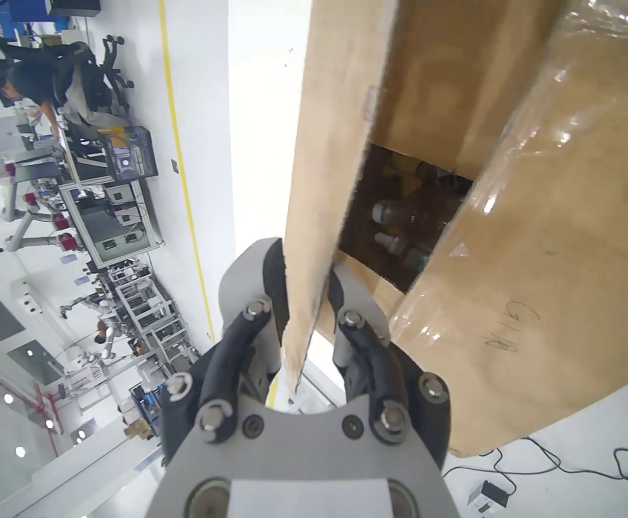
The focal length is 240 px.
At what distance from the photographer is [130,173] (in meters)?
2.381

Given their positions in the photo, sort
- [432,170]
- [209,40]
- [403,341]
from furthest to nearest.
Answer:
[209,40] → [432,170] → [403,341]

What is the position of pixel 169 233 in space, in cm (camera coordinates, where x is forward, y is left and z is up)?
(308.4, 180.3, 38.2)

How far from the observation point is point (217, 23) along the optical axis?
1146mm

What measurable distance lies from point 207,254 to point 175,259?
1.292m

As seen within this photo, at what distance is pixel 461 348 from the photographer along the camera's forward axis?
0.478 feet

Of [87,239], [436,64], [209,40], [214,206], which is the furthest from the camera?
[87,239]

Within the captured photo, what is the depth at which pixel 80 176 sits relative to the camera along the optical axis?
7.691 feet

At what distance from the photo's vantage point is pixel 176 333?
488.9cm

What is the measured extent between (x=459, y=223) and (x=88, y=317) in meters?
6.367

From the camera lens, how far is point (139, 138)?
7.339ft

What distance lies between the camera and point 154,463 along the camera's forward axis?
474.5 centimetres

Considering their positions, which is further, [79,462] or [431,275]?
[79,462]

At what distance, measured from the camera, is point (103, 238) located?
295.4cm

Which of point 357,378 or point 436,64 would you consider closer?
point 357,378

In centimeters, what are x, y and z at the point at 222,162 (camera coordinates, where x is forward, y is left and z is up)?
(162.0, 57.7, 69.8)

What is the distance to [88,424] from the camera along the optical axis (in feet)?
15.609

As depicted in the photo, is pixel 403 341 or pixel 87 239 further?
pixel 87 239

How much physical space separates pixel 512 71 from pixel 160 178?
307.8cm

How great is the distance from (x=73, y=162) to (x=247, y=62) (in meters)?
2.918

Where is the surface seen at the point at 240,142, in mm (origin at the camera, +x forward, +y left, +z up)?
(475, 132, 244)

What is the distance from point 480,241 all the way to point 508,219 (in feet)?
0.053

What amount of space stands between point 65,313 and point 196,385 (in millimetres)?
5948
